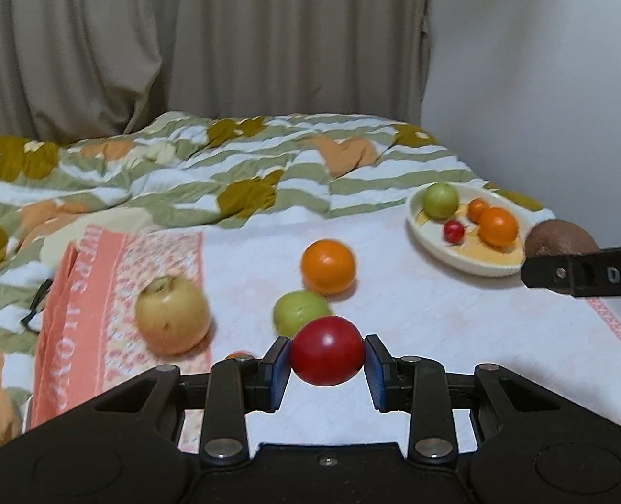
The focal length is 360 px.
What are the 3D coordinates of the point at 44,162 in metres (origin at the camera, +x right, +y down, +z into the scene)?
(-0.777, -0.266, 0.805)

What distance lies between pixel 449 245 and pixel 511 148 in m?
0.822

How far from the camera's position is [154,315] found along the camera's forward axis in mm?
280

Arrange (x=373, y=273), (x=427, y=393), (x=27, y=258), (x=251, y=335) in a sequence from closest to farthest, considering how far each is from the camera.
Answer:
(x=427, y=393), (x=251, y=335), (x=373, y=273), (x=27, y=258)

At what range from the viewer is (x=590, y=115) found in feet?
2.236

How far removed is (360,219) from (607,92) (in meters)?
0.780

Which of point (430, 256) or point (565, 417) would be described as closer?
point (565, 417)

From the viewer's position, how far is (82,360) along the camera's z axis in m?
0.291

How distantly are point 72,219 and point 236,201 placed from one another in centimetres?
41.5

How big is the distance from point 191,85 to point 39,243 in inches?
35.81

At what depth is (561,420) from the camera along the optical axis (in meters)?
0.059

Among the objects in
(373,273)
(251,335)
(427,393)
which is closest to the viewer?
(427,393)

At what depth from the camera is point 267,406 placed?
4.09 inches

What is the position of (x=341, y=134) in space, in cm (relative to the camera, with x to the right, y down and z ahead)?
(10.6, -41.0, 119.5)

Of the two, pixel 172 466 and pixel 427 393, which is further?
pixel 427 393

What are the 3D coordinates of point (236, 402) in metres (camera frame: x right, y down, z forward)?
(-0.019, 0.037, 0.081)

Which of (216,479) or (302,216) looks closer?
(216,479)

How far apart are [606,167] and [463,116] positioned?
0.634 metres

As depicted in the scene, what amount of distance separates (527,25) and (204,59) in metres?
1.167

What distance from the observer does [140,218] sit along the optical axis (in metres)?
0.742

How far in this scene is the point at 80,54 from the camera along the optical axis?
0.962 m

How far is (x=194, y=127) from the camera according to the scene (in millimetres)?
1171

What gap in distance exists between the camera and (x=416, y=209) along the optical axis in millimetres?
479
